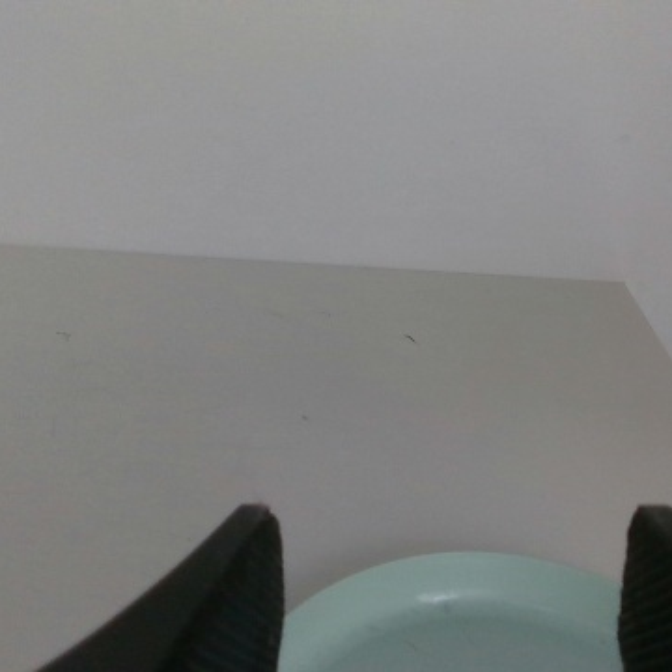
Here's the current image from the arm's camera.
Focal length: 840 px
### Find: distance between gripper tips and the pale mint green bowl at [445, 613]. Report lengths in centimeters. No need to be exact. Digits only.
22

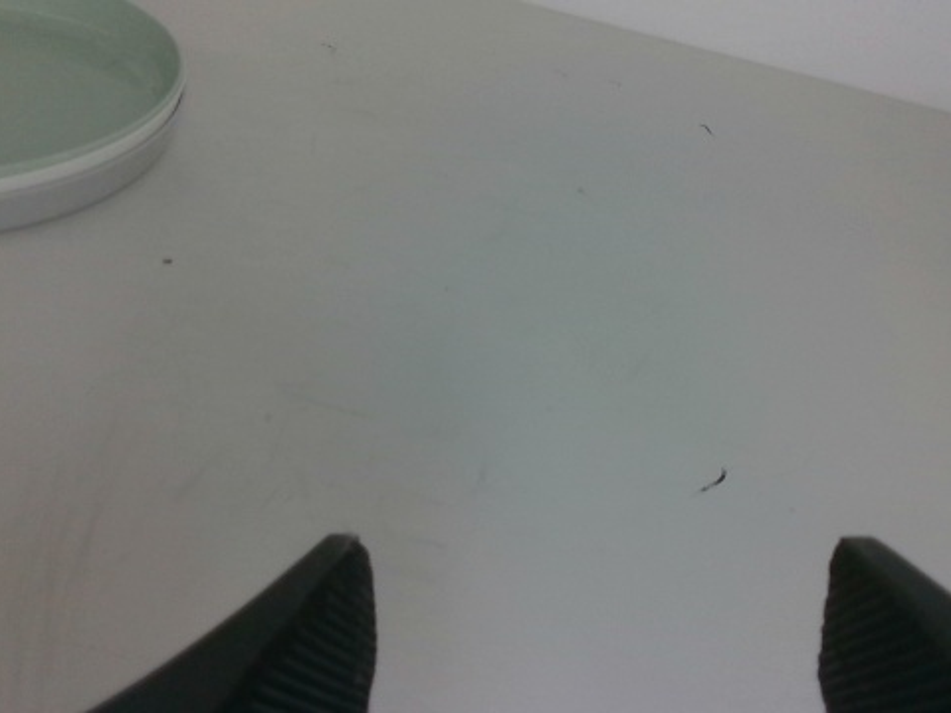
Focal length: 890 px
### Find: distance between gripper tips and the pale mint green bowl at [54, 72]. Report lengths in centimeters. No need to be exact. Digits only.
40

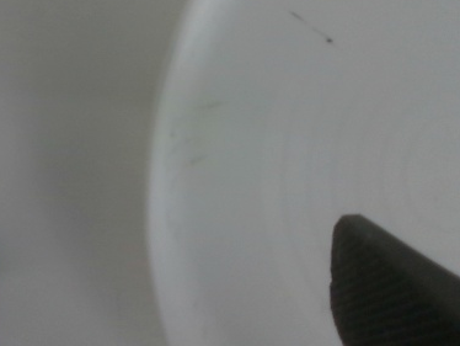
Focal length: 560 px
### Find: distance between gripper tips and the white bowl at [349, 104]. Report lengths in centimeters. No need to be exact. Digits only.
8

